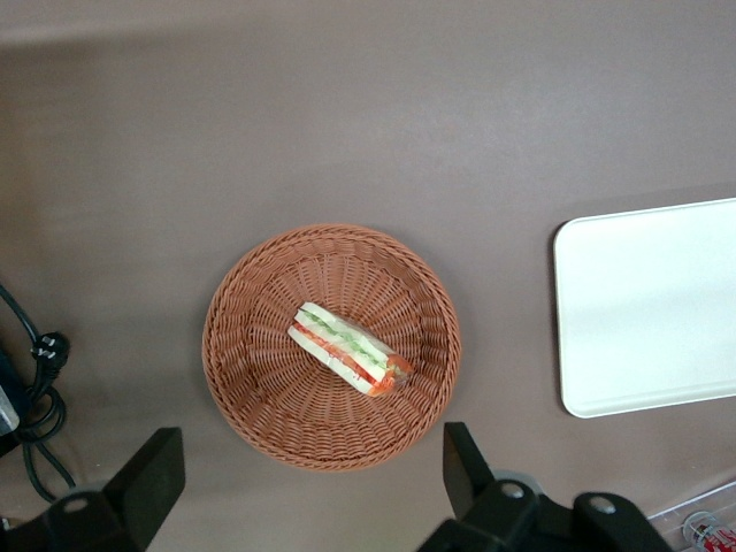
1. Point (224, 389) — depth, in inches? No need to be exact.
20 inches
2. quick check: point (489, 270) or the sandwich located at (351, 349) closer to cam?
the sandwich located at (351, 349)
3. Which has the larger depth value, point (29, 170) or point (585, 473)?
point (585, 473)
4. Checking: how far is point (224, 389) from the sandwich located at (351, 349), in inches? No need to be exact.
6 inches
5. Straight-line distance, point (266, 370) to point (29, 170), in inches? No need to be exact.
14 inches
